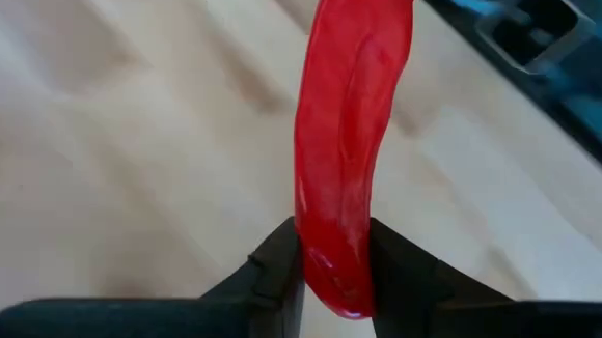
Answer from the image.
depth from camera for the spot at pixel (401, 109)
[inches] 7.6 inches.
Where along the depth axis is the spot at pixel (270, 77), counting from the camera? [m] 0.184 meters.
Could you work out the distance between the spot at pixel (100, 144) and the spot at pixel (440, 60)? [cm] 19.8 centimeters.
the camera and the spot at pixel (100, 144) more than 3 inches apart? Yes.
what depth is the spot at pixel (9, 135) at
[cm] 14.6 centimeters.
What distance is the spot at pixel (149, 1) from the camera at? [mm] 187 millimeters.
